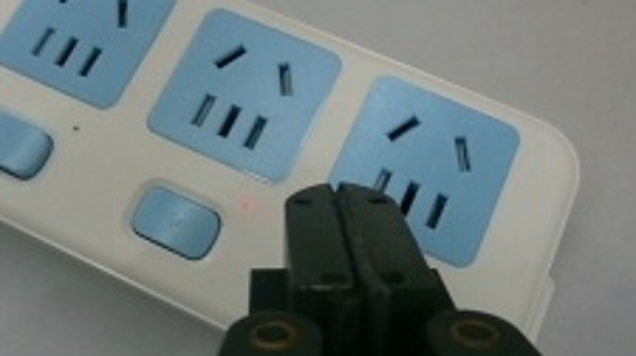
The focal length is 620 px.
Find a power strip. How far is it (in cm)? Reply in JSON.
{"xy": [111, 103], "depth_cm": 13.7}
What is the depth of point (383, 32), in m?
0.175
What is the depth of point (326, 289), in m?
0.077
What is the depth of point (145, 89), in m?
0.138
